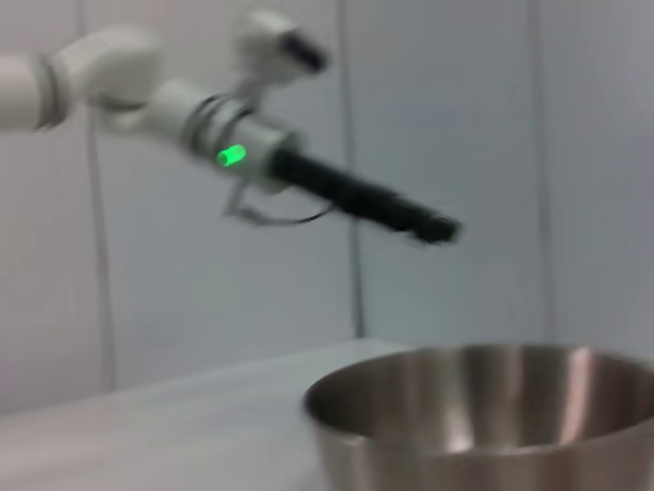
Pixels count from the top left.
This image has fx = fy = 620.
- Find a bowl. Give the pixel, then the depth in centimetres.
- column 480, row 410, 46.2 cm
